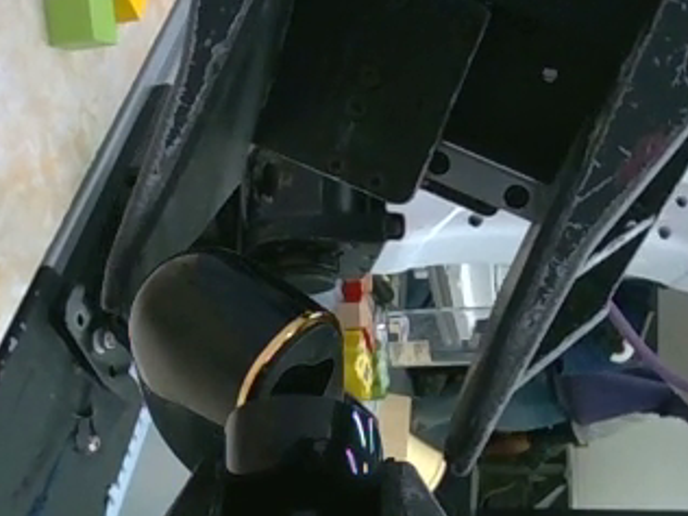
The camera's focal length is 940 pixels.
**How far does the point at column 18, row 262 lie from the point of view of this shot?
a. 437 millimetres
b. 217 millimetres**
a. 437 millimetres

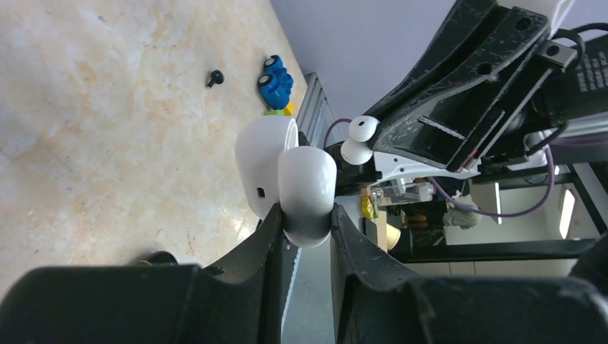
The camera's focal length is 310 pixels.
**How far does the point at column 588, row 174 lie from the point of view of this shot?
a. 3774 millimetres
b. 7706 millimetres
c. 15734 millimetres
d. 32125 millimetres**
a. 3774 millimetres

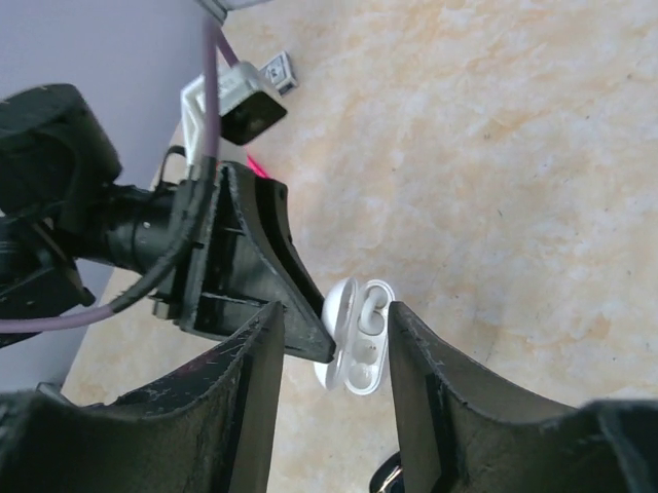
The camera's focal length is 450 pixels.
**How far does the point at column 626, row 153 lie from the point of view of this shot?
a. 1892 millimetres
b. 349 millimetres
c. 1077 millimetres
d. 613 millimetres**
b. 349 millimetres

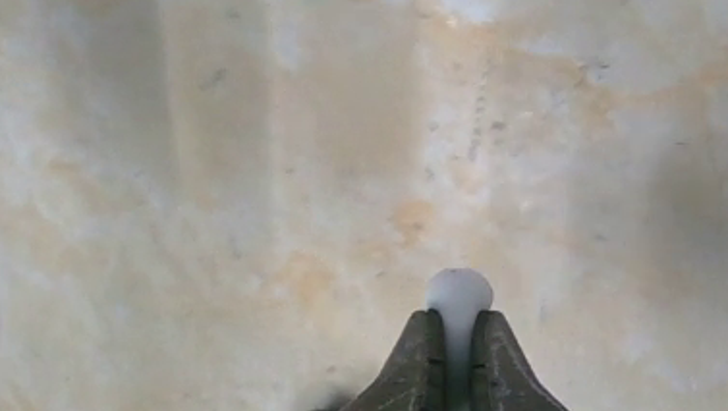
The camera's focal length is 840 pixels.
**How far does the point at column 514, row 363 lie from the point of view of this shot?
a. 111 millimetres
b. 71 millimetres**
a. 111 millimetres

